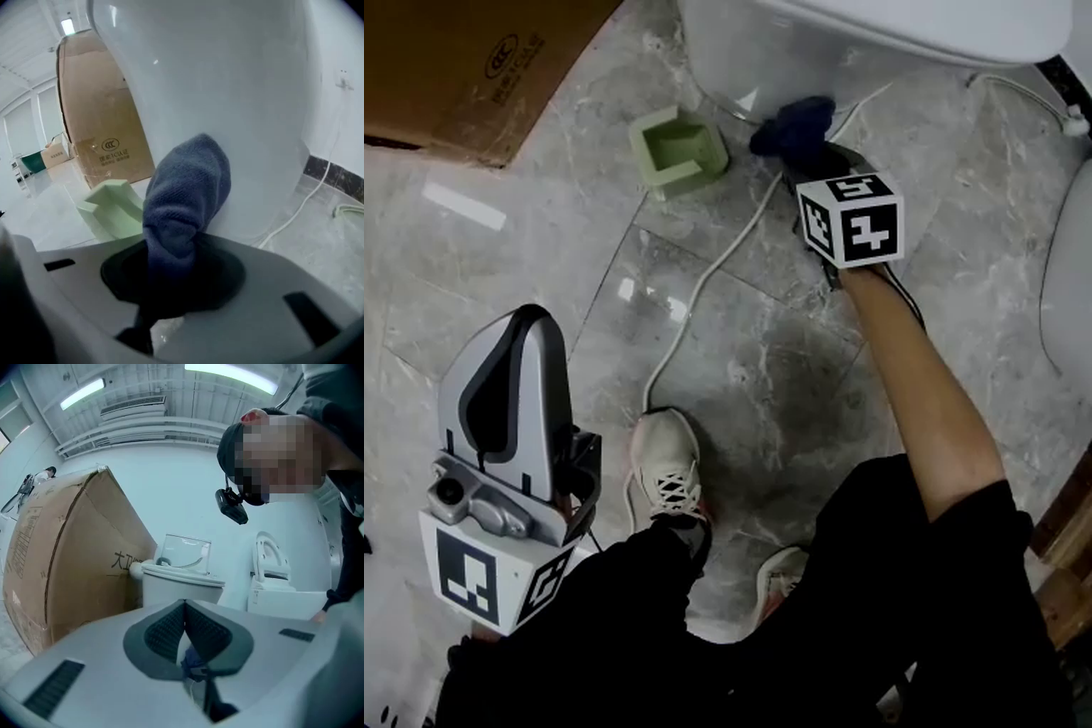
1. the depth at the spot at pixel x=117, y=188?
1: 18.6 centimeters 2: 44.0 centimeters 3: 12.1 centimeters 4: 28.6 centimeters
1
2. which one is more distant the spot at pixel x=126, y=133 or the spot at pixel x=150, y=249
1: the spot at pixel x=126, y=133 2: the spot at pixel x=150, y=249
1
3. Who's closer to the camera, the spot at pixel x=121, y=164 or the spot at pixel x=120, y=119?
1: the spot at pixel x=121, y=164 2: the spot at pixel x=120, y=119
2
